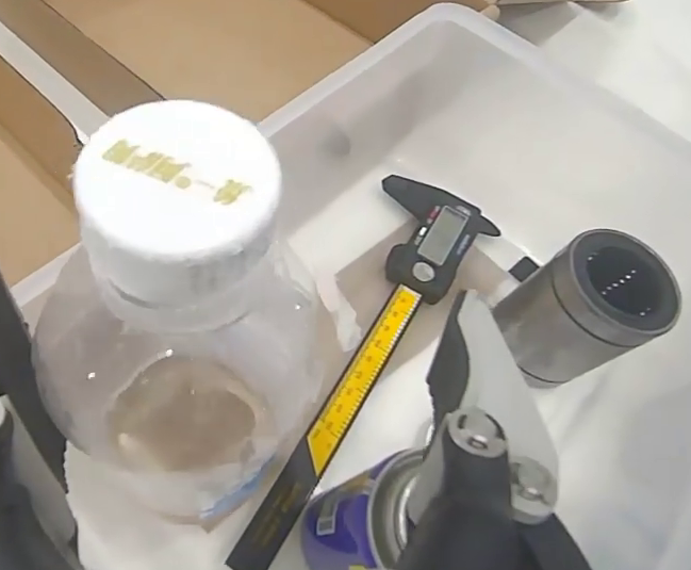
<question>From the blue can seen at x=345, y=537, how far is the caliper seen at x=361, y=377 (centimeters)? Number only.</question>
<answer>9.4</answer>
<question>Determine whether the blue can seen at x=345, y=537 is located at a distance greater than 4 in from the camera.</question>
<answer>Yes.</answer>
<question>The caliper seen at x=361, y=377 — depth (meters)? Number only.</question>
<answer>0.252</answer>
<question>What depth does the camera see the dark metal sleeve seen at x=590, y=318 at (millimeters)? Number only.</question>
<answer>230</answer>
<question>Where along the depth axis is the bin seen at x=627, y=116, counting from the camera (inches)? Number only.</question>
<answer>10.2</answer>
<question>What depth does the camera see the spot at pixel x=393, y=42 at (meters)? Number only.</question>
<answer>0.250</answer>
